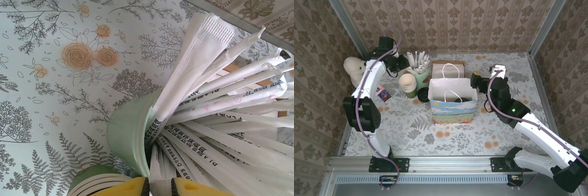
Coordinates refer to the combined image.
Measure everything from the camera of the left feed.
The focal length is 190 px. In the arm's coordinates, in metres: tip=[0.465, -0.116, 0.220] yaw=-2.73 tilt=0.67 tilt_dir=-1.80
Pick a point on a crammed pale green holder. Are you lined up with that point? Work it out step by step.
Crammed pale green holder: at (127, 131)
Spot straight below the gripper: (100, 150)
Gap right in the image ≈ 0.008 m
Gap up in the image ≈ 0.027 m
Image right, in the arm's axes = (cos(yaw), sin(yaw)) = (cos(-2.73), sin(-2.73)) = (-0.916, -0.400)
Image up, in the arm's axes = (-sin(yaw), cos(yaw)) = (0.400, -0.916)
Move = gap right × image right + gap up × image up = 0.008 × (-0.916, -0.400) + 0.027 × (0.400, -0.916) = (0.003, -0.028) m
Target = tip + move = (0.465, -0.116) + (0.003, -0.028) = (0.468, -0.144) m
Length of the move = √(0.003² + (-0.028)²) = 0.028 m
Lined up (within 0.02 m)? 0.028 ≥ 0.02, so no
